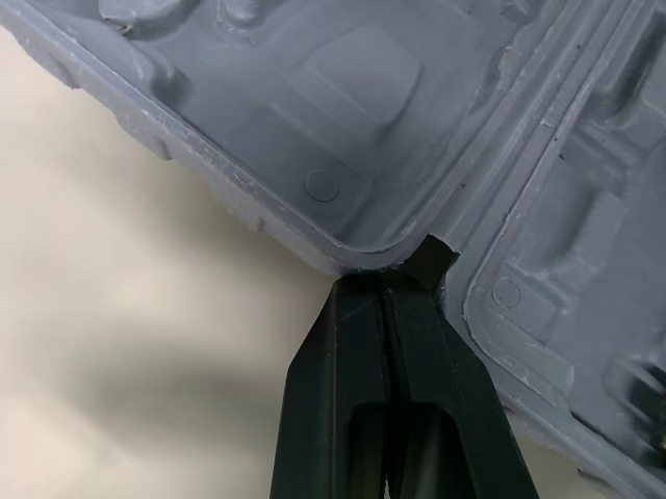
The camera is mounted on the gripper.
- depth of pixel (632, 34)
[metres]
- Somewhere near 0.120 metres.
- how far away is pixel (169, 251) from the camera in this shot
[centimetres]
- Maybe 9.0 centimetres.
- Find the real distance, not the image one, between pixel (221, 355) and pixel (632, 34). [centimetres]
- 14.7 centimetres
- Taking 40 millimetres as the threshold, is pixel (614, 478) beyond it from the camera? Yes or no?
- Yes.
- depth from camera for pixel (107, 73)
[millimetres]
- Pixel (107, 73) sits about 79 millimetres away.
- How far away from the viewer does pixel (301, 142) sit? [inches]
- It's 4.1 inches away.
